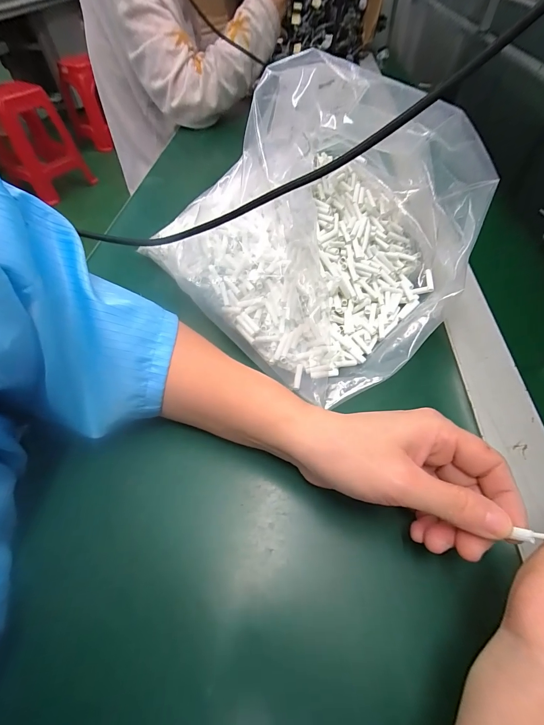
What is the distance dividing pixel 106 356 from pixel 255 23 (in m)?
0.748

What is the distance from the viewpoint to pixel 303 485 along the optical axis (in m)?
0.255

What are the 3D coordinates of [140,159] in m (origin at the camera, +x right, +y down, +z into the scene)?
(-0.316, -0.489, 0.769)

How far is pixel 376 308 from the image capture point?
0.296 meters

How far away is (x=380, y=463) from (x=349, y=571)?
111mm

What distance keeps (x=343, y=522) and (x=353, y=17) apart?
4.918 ft

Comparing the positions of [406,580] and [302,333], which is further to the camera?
[302,333]

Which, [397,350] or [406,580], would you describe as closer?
[406,580]

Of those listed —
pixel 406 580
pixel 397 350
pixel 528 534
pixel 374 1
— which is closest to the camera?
pixel 528 534

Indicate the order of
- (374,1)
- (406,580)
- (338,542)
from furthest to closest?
(374,1), (338,542), (406,580)

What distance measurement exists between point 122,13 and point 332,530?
31.95 inches

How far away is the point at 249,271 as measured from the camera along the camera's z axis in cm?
28.7

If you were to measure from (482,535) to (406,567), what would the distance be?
6.7 cm

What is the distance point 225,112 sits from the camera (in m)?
0.654

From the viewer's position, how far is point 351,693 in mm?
184

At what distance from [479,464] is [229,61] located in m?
0.778

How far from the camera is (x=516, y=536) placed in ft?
0.503

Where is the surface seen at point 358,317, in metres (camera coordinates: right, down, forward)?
(0.080, -0.042, 0.297)

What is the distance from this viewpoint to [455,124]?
9.44 inches

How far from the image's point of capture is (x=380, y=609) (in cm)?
20.2

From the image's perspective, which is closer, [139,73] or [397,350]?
[397,350]

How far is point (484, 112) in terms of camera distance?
43.17 inches

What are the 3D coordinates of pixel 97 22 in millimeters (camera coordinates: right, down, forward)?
(-321, -626, 590)
